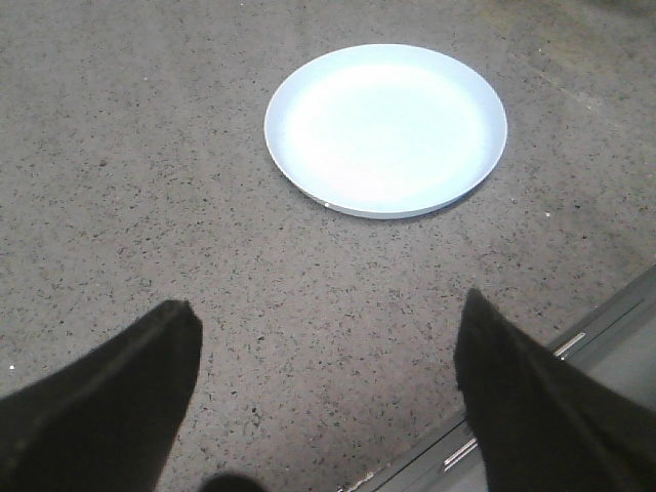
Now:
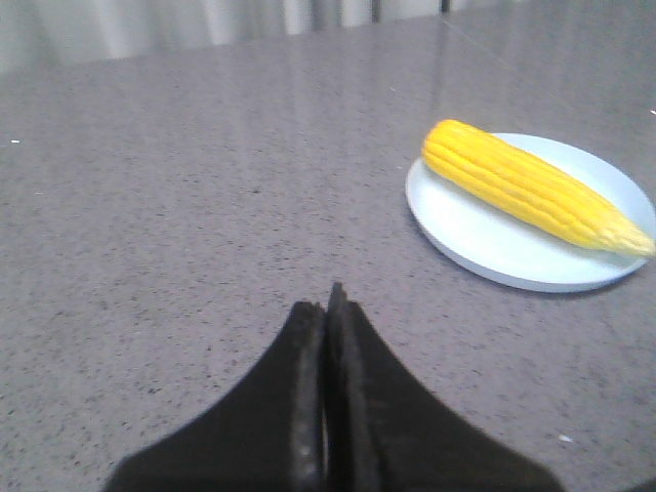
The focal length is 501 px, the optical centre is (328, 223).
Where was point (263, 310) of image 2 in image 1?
[133, 302]
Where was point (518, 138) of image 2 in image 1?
[370, 48]
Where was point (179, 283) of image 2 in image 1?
[37, 293]
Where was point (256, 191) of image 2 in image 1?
[104, 163]
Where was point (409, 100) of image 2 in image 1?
[257, 15]
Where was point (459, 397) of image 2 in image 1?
[335, 345]
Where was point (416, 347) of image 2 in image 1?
[291, 305]
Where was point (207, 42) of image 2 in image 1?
out of view
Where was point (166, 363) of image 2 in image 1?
hidden
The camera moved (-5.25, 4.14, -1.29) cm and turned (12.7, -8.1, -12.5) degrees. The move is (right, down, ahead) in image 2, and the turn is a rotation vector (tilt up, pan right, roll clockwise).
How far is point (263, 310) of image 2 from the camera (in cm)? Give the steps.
Same point in image 1: (133, 302)
Lens distortion: small
Corrected for the turn = (133, 302) rotated by (-12.7, 8.1, 12.5) degrees = (178, 377)
Shift in x = 178 - 263 = -85 px
Pixels from centre = 178 - 328 = -150 px
Depth = (focal length * move right - pixels from centre * move ahead) / shift = (501 * (-5.25) - (-150) * (-1.29)) / (-85) = (-2630.25 - 193.5) / (-85) = -2823.75 / (-85) = 33.2 cm
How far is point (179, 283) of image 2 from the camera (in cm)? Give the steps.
Same point in image 1: (37, 293)
Lens distortion: small
Corrected for the turn = (37, 293) rotated by (-12.7, 8.1, 12.5) degrees = (96, 345)
Shift in x = 96 - 179 = -83 px
Pixels from centre = 96 - 328 = -232 px
Depth = (focal length * move right - pixels from centre * move ahead) / shift = (501 * (-5.25) - (-232) * (-1.29)) / (-83) = (-2630.25 - 299.28) / (-83) = -2929.53 / (-83) = 35.3 cm
